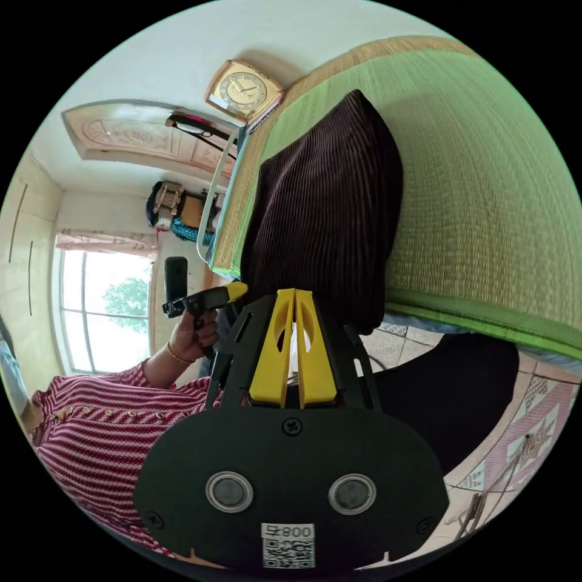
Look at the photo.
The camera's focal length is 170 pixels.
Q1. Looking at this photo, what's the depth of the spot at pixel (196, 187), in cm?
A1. About 206.6 cm from the camera.

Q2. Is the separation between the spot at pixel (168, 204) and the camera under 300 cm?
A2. Yes

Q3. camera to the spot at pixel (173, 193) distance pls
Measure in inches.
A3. It's roughly 74.8 in from the lens.

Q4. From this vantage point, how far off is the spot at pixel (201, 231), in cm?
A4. 100.6 cm from the camera.

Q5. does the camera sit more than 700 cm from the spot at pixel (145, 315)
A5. No

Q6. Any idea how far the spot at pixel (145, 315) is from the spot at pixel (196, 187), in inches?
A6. roughly 113.8 in

